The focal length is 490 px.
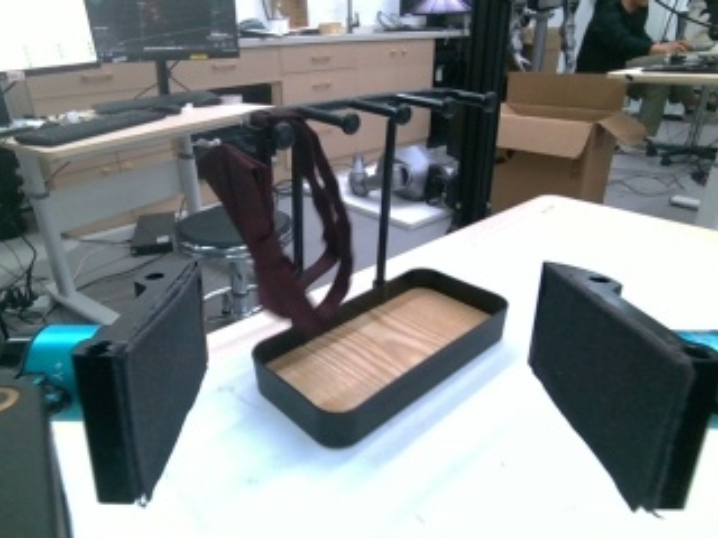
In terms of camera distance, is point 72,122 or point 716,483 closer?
point 716,483

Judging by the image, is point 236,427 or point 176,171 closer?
point 236,427

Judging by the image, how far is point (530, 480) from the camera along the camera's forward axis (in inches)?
11.04

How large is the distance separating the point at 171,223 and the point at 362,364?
2.208 m

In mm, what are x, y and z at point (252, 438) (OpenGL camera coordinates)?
(-68, -108, -304)

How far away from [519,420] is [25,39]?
5.176ft

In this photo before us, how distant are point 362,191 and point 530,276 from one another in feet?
7.512

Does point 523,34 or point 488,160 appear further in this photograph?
point 523,34

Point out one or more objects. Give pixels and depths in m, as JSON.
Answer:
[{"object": "wooden floor", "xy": [382, 350], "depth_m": 0.375}, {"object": "dark red strap", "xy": [254, 218], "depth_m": 0.247}]

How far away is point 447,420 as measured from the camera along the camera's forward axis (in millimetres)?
322

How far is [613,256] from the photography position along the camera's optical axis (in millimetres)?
563

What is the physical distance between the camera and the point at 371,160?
3.364m

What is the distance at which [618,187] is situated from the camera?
9.612 ft

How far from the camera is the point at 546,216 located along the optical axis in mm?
687

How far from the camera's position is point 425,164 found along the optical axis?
8.405 feet

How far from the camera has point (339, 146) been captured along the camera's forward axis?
10.673 feet

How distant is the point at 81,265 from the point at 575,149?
207.1cm

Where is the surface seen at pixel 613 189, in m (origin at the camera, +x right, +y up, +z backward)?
(1.435, 0.453, -2.870)
